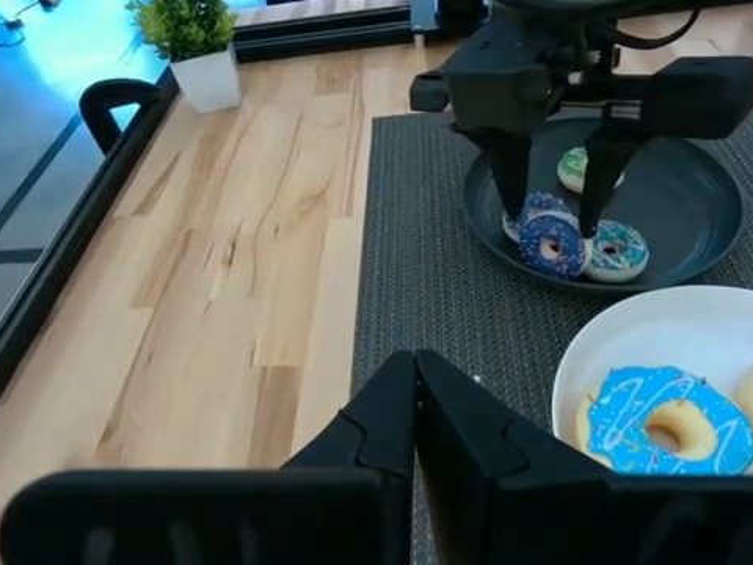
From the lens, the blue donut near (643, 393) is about 263 mm away.
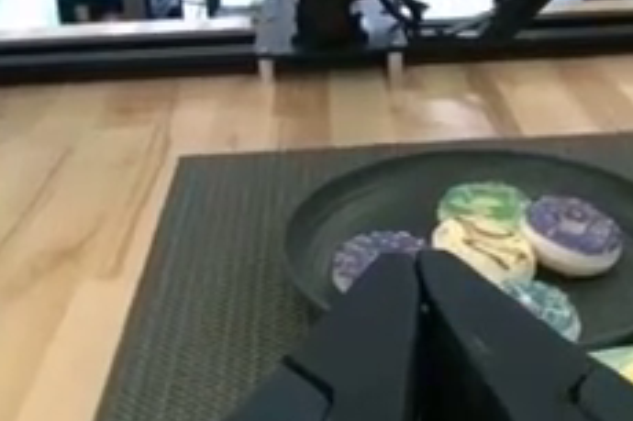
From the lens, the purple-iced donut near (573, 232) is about 429 mm away.
